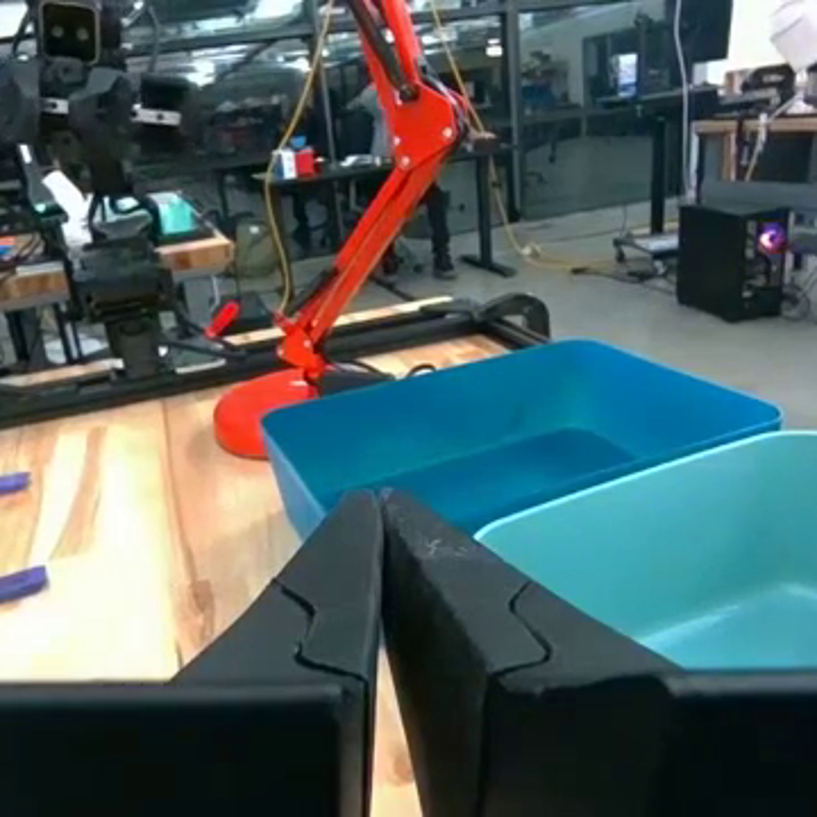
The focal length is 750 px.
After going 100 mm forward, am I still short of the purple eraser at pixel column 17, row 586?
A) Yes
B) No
A) Yes
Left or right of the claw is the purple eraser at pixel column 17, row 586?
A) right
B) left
B) left
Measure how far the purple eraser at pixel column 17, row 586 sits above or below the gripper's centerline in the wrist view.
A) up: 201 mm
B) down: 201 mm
B) down: 201 mm
